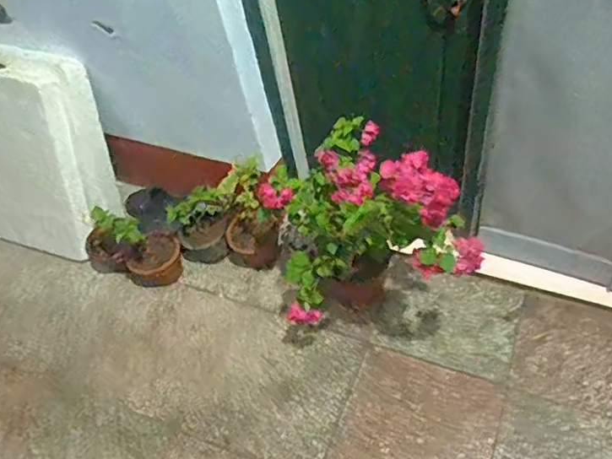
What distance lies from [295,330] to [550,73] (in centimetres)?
99.4

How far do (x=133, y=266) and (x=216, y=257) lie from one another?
25.3cm

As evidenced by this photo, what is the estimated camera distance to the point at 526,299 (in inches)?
59.34

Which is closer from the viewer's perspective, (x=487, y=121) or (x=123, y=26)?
(x=487, y=121)

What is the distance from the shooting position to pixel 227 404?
1.482 m

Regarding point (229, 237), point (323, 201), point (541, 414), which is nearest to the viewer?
point (323, 201)

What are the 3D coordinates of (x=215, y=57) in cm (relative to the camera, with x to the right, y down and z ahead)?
(-23.3, -45.0, 139.1)

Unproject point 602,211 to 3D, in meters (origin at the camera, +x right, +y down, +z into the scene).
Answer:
(0.814, -0.050, 1.343)

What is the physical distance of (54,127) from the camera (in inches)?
64.65

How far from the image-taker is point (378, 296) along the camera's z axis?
63.16 inches

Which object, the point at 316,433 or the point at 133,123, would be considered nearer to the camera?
the point at 316,433

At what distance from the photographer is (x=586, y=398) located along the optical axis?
4.344ft

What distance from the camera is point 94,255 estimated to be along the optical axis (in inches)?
70.69

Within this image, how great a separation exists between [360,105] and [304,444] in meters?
0.959

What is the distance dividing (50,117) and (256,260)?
739 millimetres

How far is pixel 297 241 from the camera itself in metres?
1.677

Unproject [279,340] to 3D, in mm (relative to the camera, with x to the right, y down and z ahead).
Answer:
(-75, 333, 1572)

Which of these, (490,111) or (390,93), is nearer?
(490,111)

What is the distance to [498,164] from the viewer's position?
4.529 ft

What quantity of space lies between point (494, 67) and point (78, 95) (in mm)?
1223

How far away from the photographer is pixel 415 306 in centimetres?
156.9

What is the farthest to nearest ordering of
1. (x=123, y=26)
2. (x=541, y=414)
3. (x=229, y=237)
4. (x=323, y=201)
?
(x=229, y=237) > (x=123, y=26) > (x=541, y=414) > (x=323, y=201)

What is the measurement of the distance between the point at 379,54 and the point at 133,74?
732 mm
